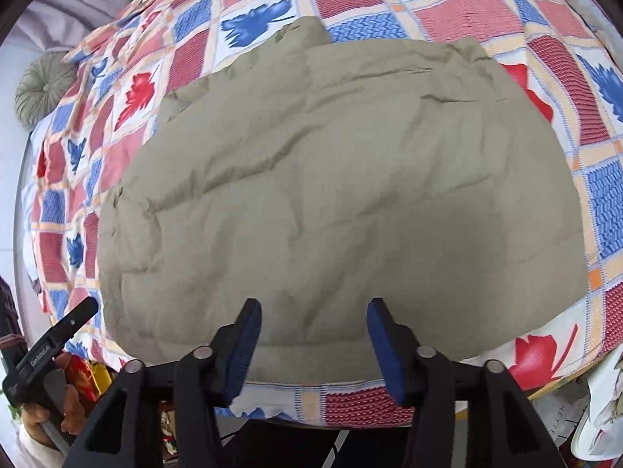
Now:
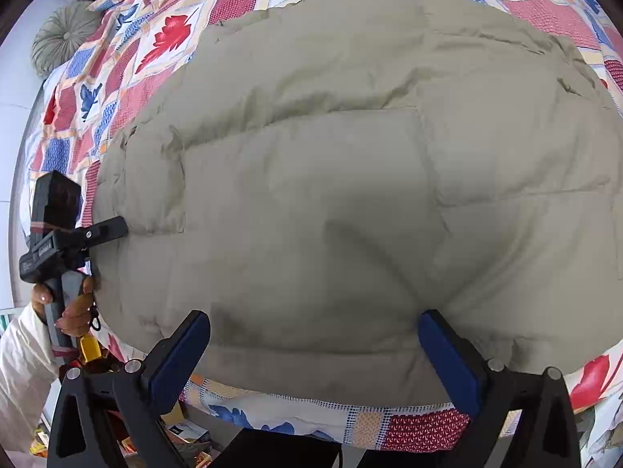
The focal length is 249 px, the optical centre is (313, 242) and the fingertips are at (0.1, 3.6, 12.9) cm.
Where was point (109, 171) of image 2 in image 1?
[106, 225]
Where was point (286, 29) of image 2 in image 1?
[210, 112]
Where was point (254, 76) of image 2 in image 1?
[192, 158]
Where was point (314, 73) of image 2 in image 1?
[228, 151]
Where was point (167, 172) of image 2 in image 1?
[148, 228]
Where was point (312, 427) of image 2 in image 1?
[273, 409]
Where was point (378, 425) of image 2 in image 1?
[318, 403]
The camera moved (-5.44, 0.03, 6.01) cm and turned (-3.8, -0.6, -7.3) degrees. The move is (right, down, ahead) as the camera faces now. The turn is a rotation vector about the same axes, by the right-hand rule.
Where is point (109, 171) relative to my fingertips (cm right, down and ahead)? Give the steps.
Same point in image 1: (106, 225)
Lens distortion: too large to triangulate
Estimated depth ≈ 20.2 cm
Right of the camera ≈ -23.0 cm
Down from the camera ≈ -8.0 cm
From the fingertips = (right, down, depth) - fingertips = (-23.0, -8.0, 20.2) - (0.1, 3.6, 12.9) = (-23.1, -11.6, 7.3) cm
If I closed now, would that point be between the fingertips? no
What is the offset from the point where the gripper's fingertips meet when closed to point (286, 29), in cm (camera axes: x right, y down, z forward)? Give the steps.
Same point in image 1: (210, 112)
Lens distortion: too large to triangulate
Estimated depth ≈ 11.3 cm
Right of the camera ≈ -1.7 cm
Down from the camera ≈ -13.5 cm
From the fingertips = (right, down, depth) - fingertips = (-1.7, -13.5, 11.3) - (0.1, 3.6, 12.9) = (-1.8, -17.1, -1.6) cm
If I closed now, would that point be between the fingertips? no
